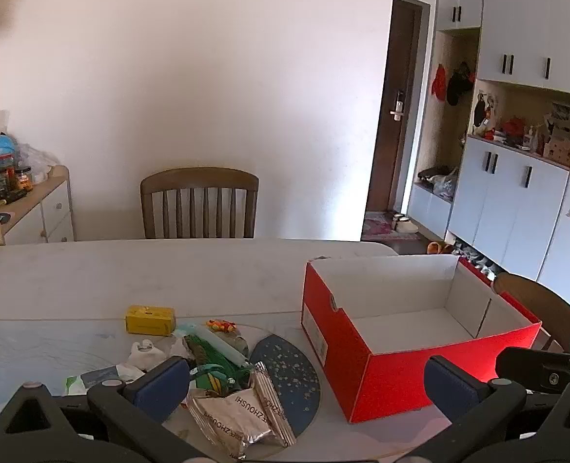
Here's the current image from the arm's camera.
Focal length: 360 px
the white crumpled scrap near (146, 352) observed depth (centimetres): 40.9
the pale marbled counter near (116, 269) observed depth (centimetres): 66.4
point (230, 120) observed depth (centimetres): 138.4
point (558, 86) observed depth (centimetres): 160.8
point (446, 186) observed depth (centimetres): 279.7
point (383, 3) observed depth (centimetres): 131.1
